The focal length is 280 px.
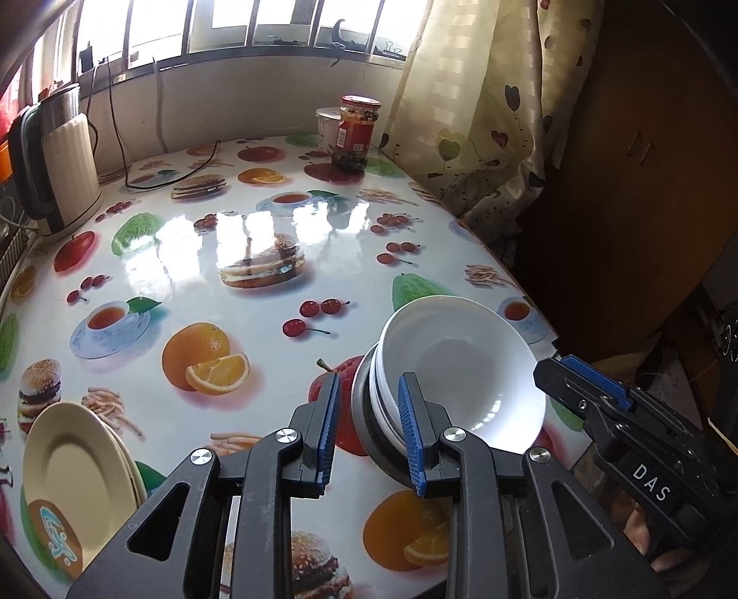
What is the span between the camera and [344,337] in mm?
249

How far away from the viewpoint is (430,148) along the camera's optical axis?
545 mm

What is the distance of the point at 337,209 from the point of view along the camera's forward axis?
37.3 centimetres

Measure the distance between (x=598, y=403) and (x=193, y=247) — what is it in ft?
1.237

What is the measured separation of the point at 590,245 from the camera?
716mm

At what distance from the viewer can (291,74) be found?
44.5 centimetres

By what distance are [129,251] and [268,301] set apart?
8.21 inches

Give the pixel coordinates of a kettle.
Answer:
(60, 157)

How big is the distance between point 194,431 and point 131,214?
341 mm

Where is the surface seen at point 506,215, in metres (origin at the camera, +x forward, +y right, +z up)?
(0.583, 0.328, 0.219)

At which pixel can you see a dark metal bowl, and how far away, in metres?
(383, 455), 0.151 metres

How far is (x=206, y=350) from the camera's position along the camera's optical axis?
0.691 feet

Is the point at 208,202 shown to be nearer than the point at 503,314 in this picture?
No

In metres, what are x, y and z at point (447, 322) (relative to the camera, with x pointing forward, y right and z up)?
(0.168, 0.049, -0.008)

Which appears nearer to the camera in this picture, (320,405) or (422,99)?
(320,405)

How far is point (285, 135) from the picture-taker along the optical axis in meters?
0.550

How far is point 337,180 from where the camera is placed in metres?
0.431

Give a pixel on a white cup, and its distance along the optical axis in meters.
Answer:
[328,128], 0.446 meters

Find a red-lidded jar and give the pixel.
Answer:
(354, 134)

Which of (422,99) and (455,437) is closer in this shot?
(455,437)

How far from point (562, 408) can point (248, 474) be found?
308 mm
